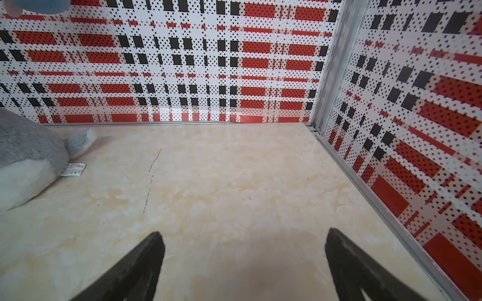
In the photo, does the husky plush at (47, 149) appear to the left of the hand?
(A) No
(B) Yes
B
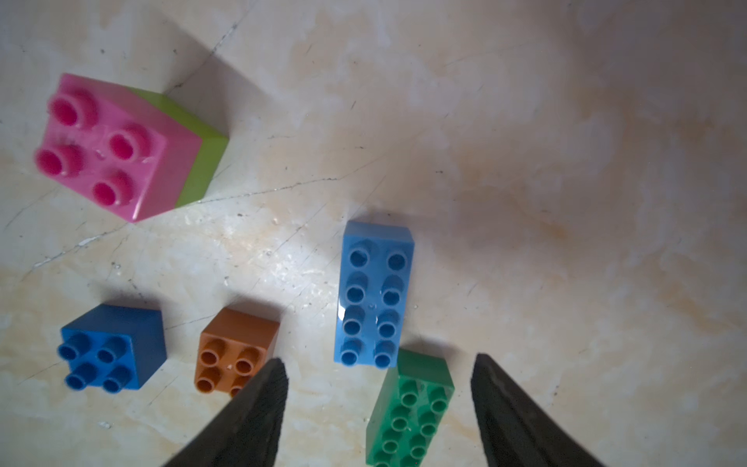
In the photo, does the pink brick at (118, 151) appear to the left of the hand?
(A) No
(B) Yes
B
